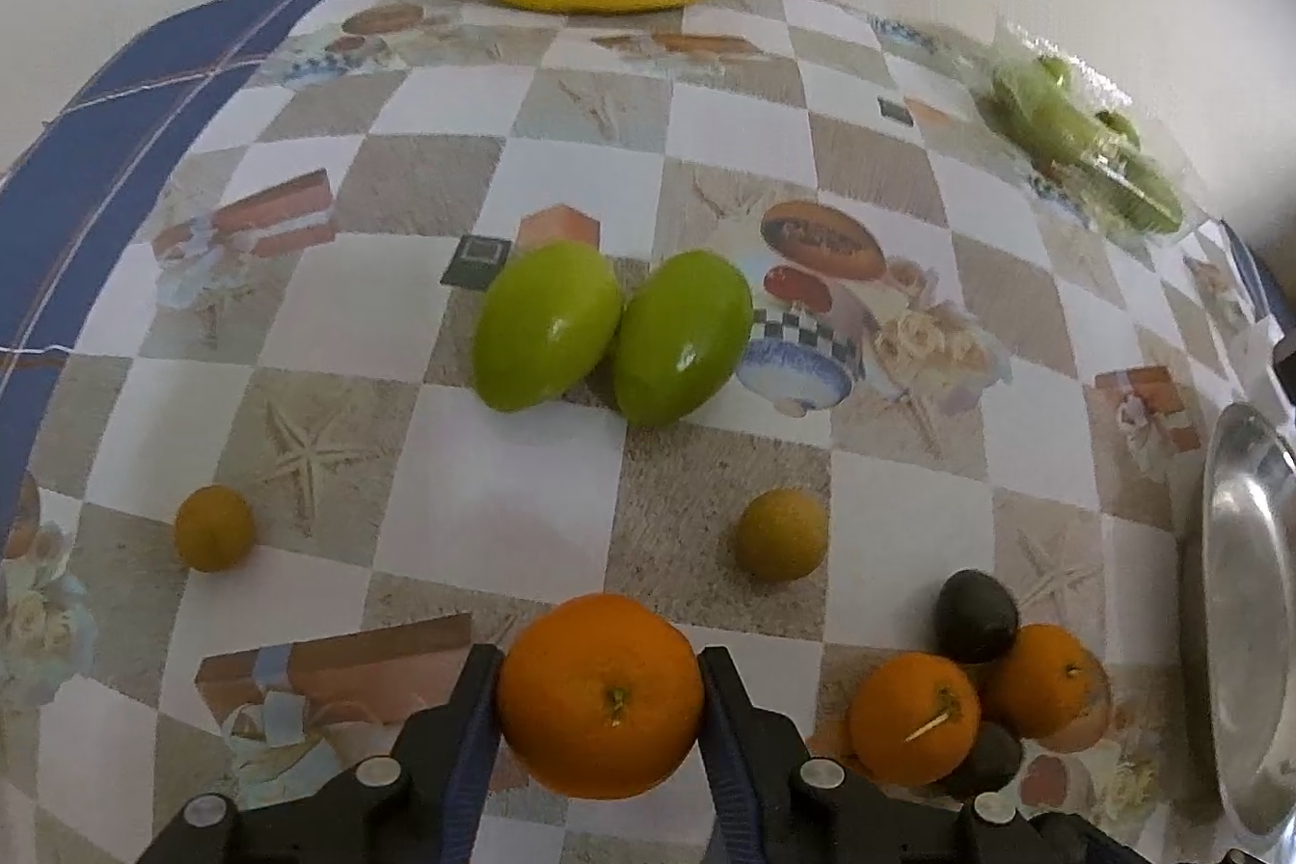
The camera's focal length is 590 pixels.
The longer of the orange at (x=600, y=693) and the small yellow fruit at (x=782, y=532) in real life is the orange.
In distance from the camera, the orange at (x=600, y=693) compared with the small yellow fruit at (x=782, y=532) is closer.
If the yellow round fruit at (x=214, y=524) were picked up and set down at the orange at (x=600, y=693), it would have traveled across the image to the right.
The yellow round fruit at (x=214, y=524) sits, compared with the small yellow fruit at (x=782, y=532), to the left in the photo.
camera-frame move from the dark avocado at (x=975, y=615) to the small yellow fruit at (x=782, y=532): 61 millimetres left, 25 millimetres up and 6 millimetres forward
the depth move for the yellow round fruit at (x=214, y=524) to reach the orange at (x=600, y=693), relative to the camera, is closer
